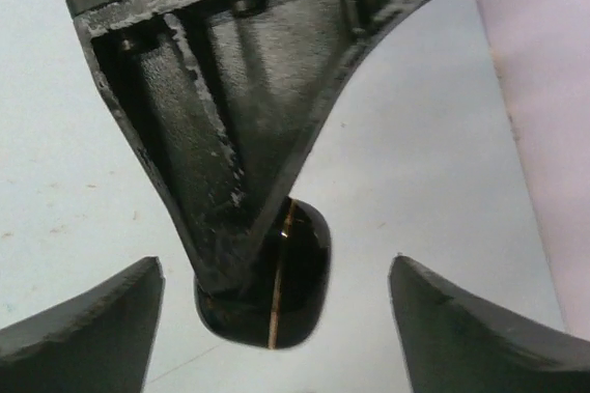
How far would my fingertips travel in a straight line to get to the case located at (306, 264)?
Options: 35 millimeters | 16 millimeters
16 millimeters
